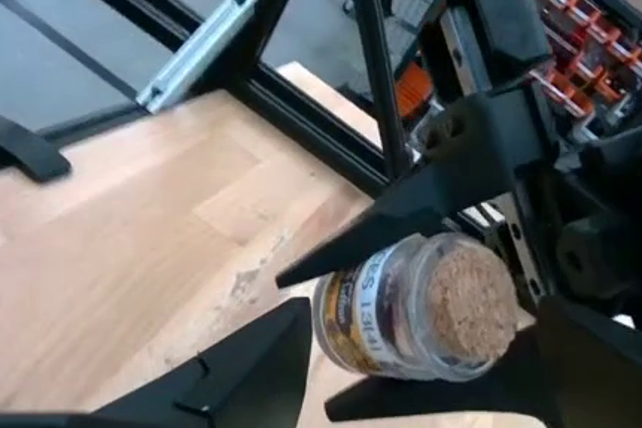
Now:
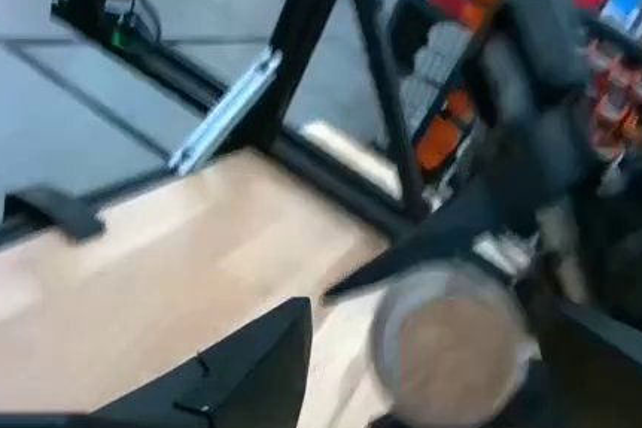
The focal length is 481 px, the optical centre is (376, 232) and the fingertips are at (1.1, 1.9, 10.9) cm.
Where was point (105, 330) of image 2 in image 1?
[75, 278]
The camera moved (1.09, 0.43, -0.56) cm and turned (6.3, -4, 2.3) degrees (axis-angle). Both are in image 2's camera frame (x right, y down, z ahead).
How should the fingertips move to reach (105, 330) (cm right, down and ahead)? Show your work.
In image 1: (75, 278)
Lens distortion: small
Without the rotation = (75, 278) rotated by (-6.3, 4, -2.3) degrees = (118, 340)
Disparity in x = 118 - 105 = 13 px
Pixels from centre = 118 - 376 = -258 px
Depth = (focal length * move right - pixels from centre * move ahead) / disparity = (481 * 1.09 - (-258) * (-0.56)) / 13 = (524.29 - 144.48) / 13 = 379.81 / 13 = 29.2 cm
Right of the camera ~ -16.7 cm
Down from the camera ~ 6.0 cm
Offset = (right, down, depth) - fingertips = (-16.7, 6.0, 29.2) - (1.1, 1.9, 10.9) = (-17.8, 4.1, 18.3) cm
If I closed now, would that point be between the fingertips? no
